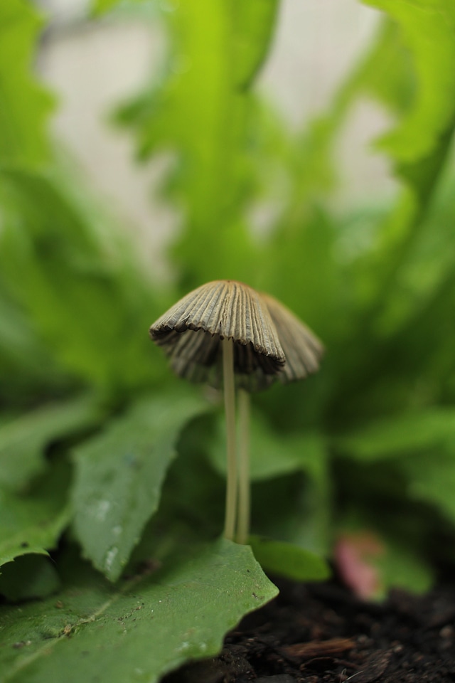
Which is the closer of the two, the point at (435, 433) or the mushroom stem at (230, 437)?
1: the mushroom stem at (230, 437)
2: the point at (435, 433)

1

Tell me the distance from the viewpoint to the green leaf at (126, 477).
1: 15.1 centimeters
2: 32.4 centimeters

1

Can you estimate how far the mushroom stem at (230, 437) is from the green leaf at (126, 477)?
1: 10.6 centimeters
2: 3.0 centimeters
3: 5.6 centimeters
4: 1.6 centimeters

2

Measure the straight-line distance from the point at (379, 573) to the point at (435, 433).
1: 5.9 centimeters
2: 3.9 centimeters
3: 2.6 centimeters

2

